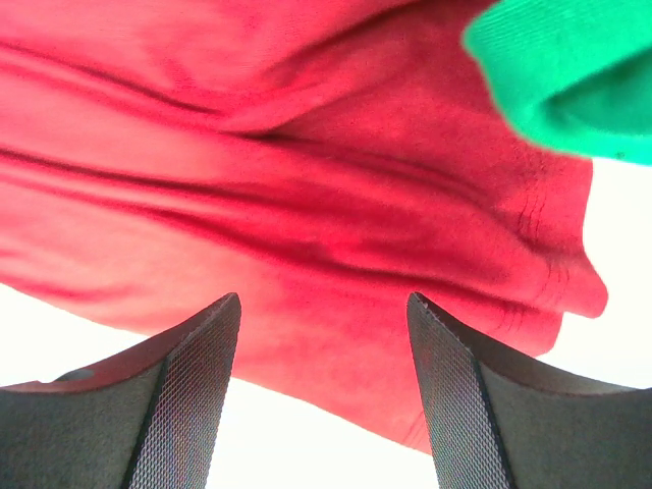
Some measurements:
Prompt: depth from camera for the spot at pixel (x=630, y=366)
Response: 17.9 cm.

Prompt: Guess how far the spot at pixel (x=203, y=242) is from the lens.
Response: Maybe 20.7 cm.

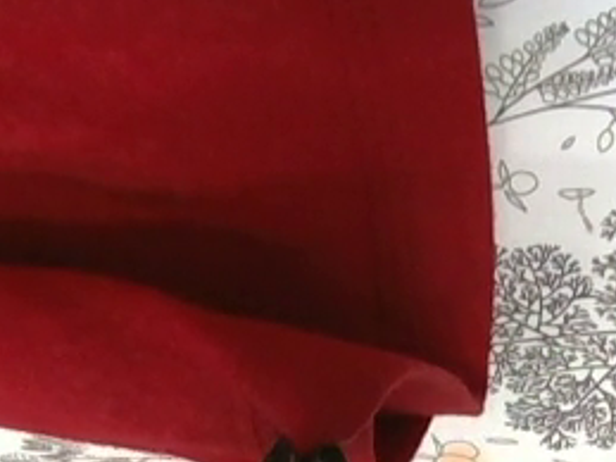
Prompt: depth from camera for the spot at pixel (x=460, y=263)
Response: 18.7 cm.

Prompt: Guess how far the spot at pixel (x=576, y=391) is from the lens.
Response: Maybe 22.0 cm.

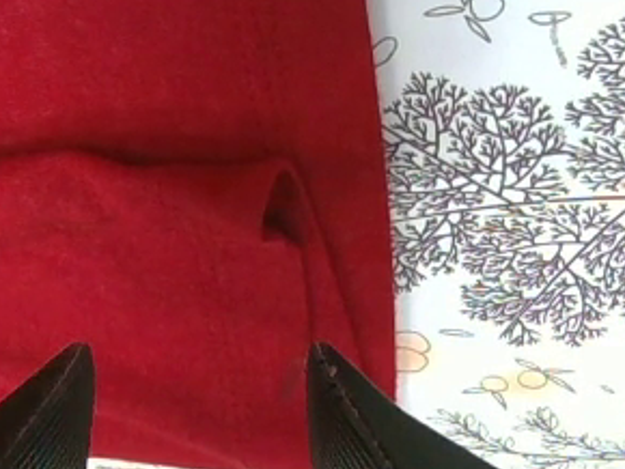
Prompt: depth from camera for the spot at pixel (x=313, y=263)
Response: 19.0 cm.

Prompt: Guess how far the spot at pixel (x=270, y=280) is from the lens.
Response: Maybe 19.4 cm.

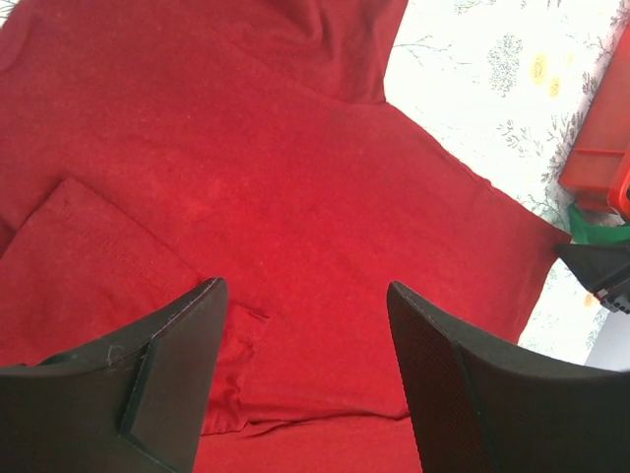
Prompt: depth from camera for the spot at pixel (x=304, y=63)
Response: 26.8 cm.

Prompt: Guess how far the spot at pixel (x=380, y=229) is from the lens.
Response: Maybe 35.1 cm.

